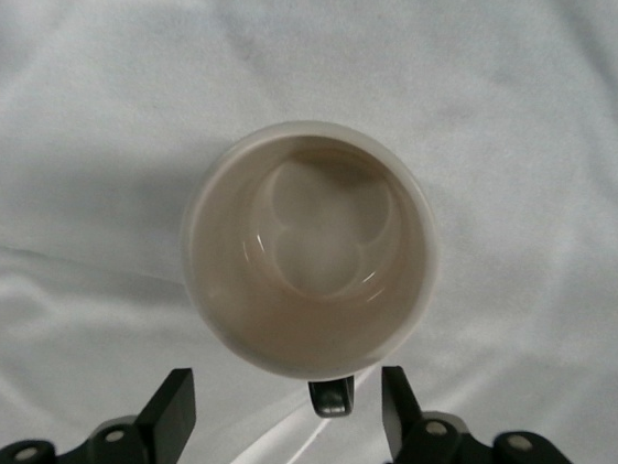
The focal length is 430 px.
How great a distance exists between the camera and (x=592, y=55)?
20.6 centimetres

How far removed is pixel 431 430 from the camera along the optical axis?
0.110 m

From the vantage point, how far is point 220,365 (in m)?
0.254

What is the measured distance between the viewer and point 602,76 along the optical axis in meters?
0.207

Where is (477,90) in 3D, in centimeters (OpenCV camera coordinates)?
(8.6, -7.2, 21.5)

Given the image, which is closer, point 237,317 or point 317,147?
point 237,317

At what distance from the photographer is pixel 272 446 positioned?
256 millimetres

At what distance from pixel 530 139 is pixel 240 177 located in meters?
0.148

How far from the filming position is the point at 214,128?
235 mm

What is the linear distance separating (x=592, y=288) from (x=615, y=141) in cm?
7.6

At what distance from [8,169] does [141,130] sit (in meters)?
0.088

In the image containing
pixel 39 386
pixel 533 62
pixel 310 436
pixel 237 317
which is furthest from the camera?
pixel 39 386

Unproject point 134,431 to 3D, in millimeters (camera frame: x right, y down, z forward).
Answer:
(-46, 53, 113)

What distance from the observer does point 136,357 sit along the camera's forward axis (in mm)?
260

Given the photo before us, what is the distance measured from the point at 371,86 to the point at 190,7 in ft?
0.352

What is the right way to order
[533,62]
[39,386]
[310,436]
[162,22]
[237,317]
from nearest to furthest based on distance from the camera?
[237,317], [533,62], [162,22], [310,436], [39,386]

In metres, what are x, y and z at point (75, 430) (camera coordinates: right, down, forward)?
(-0.149, 0.126, 0.273)

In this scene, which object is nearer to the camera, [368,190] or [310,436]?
[368,190]

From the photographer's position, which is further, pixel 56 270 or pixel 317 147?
pixel 56 270

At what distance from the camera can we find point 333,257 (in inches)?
8.78

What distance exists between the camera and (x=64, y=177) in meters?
0.251

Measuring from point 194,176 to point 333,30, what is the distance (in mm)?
109

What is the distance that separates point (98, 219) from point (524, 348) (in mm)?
253
